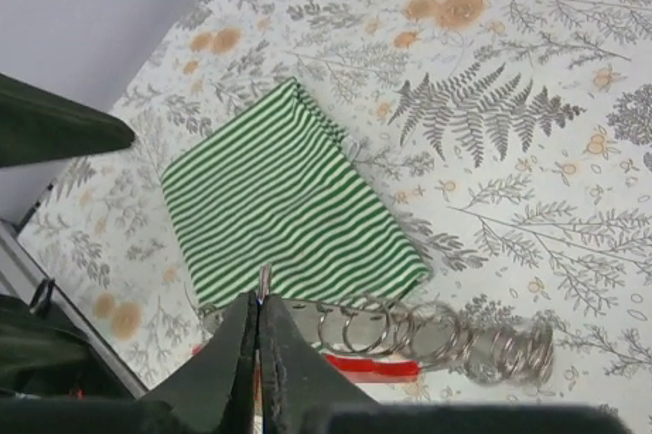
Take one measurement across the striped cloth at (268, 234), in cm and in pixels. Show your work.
Real size ≈ 18.8 cm
Opposite edges: (193, 280), (361, 178)
Size in the image = √((361 − 193)² + (280 − 178)²) = 197 px
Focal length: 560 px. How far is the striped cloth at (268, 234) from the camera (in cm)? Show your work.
Depth = focal length × real size / size in the image = 560 × 18.8 / 197 = 53.4 cm
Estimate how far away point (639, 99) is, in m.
0.410
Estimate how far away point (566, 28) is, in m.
0.461
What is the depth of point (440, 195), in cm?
45.8
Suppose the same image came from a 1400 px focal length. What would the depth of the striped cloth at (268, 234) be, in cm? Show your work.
Depth = focal length × real size / size in the image = 1400 × 18.8 / 197 = 133.6 cm
